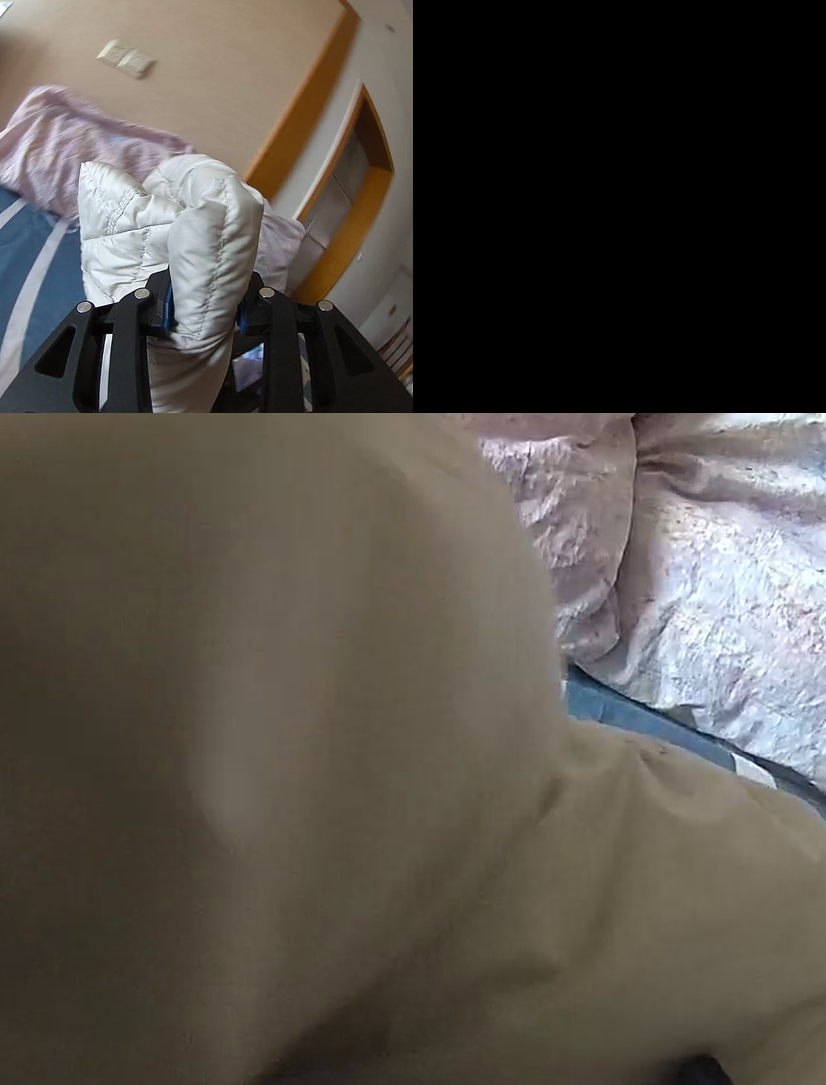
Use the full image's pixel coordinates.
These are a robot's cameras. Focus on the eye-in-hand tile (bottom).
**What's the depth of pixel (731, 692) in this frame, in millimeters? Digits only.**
357

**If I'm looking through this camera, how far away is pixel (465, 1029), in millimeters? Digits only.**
78

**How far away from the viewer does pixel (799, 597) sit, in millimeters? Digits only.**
334

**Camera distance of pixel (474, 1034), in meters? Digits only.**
0.078

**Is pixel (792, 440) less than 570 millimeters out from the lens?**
Yep

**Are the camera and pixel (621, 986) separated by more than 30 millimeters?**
Yep

